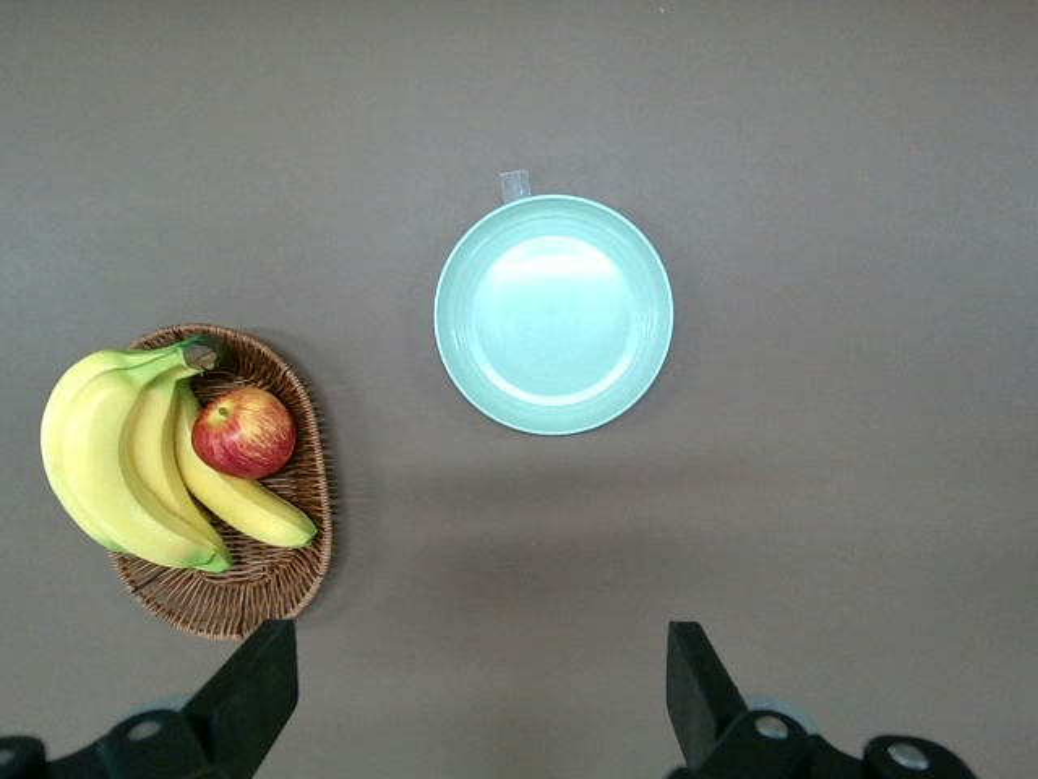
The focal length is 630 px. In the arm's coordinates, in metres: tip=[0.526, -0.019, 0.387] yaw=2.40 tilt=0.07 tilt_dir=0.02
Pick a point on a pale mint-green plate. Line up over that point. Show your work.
Pale mint-green plate: at (553, 314)
Going straight down, the gripper lands at: (535, 407)
Error right in the picture ≈ 0.016 m
Error up in the picture ≈ 0.079 m
Picture right, in the arm's axes = (cos(yaw), sin(yaw)) = (cos(2.40), sin(2.40)) = (-0.737, 0.675)
Picture up, in the arm's axes = (-sin(yaw), cos(yaw)) = (-0.675, -0.737)
Move = error right × picture right + error up × picture up = 0.016 × (-0.737, 0.675) + 0.079 × (-0.675, -0.737) = (-0.065, -0.047) m
Target = tip + move = (0.526, -0.019) + (-0.065, -0.047) = (0.461, -0.066) m
Length of the move = √((-0.065)² + (-0.047)²) = 0.080 m
Lined up to begin with (within 0.02 m)? 0.080 ≥ 0.02, so no
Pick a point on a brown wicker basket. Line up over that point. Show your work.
Brown wicker basket: at (299, 578)
Going straight down, the gripper lands at: (535, 407)
Error right in the picture ≈ -0.213 m
Error up in the picture ≈ -0.148 m
Picture right, in the arm's axes = (cos(yaw), sin(yaw)) = (cos(2.40), sin(2.40)) = (-0.737, 0.675)
Picture up, in the arm's axes = (-sin(yaw), cos(yaw)) = (-0.675, -0.737)
Move = error right × picture right + error up × picture up = -0.213 × (-0.737, 0.675) + (-0.148) × (-0.675, -0.737) = (0.257, -0.035) m
Target = tip + move = (0.526, -0.019) + (0.257, -0.035) = (0.783, -0.054) m
Length of the move = √(0.257² + (-0.035)²) = 0.259 m
Lined up to begin with (within 0.02 m)? 0.259 ≥ 0.02, so no
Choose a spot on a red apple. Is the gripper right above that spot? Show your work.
Red apple: at (244, 430)
Going straight down, the gripper lands at: (535, 407)
Error right in the picture ≈ -0.230 m
Error up in the picture ≈ -0.006 m
Picture right, in the arm's axes = (cos(yaw), sin(yaw)) = (cos(2.40), sin(2.40)) = (-0.737, 0.675)
Picture up, in the arm's axes = (-sin(yaw), cos(yaw)) = (-0.675, -0.737)
Move = error right × picture right + error up × picture up = -0.230 × (-0.737, 0.675) + (-0.006) × (-0.675, -0.737) = (0.174, -0.151) m
Target = tip + move = (0.526, -0.019) + (0.174, -0.151) = (0.700, -0.170) m
Length of the move = √(0.174² + (-0.151)²) = 0.230 m
Lined up (within 0.02 m)? 0.230 ≥ 0.02, so no
